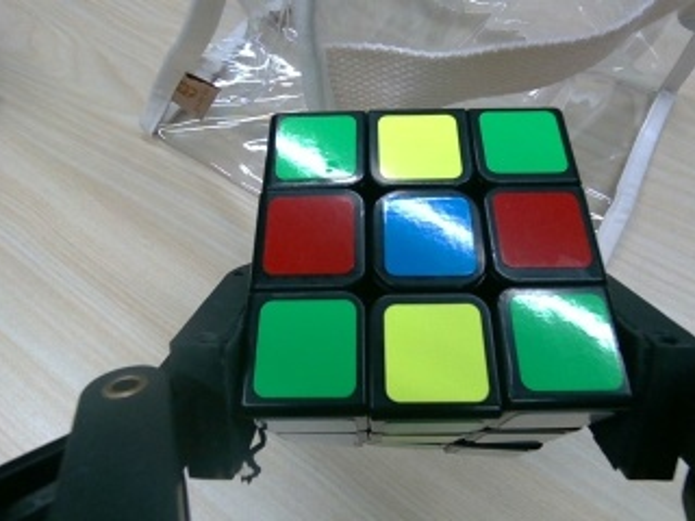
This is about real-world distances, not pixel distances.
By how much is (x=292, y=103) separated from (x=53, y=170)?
0.14 m

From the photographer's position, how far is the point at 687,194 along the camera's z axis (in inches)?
9.53

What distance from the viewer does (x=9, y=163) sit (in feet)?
0.88

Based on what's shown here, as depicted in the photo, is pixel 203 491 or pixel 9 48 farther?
pixel 9 48

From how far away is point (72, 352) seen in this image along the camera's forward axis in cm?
21.7

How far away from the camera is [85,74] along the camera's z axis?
298 millimetres

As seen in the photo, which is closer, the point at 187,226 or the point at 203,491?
the point at 203,491

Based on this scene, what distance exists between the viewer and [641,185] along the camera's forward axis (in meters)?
0.24

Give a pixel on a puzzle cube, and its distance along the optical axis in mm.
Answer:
(428, 265), 64 mm

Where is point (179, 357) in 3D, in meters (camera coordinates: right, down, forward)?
(-0.023, 0.013, 0.065)

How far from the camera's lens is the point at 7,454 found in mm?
199

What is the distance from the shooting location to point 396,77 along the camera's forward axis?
6.69 inches

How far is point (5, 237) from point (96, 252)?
50mm

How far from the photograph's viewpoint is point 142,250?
0.787ft

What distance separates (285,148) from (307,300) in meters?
0.03

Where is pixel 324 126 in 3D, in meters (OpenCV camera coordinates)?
(-0.004, -0.022, 0.076)

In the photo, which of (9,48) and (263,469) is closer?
(263,469)

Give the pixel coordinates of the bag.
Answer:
(435, 53)

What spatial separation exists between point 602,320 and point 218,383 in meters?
0.05
